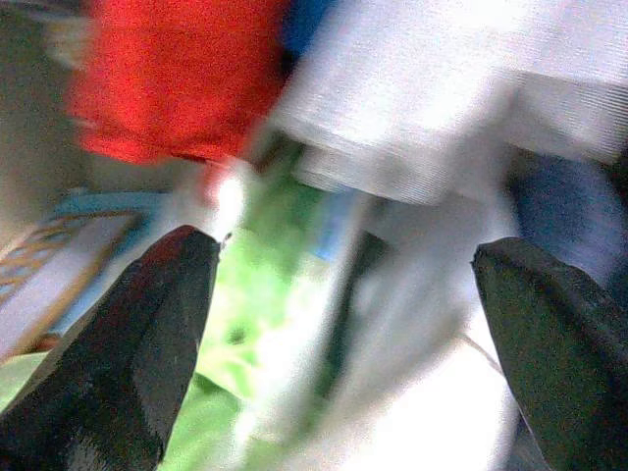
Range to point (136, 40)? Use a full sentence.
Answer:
The camera is separated from point (136, 40) by 13.0 cm.
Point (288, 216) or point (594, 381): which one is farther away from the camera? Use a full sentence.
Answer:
Ranking point (288, 216) and point (594, 381) by depth, the farther comes out as point (288, 216).
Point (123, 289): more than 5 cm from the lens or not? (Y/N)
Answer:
Y
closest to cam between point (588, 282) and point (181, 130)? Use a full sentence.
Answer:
In this photo, of point (588, 282) and point (181, 130), the one closer to the camera is point (588, 282).
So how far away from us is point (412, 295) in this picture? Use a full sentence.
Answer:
The distance between the camera and point (412, 295) comes out to 18.3 cm.
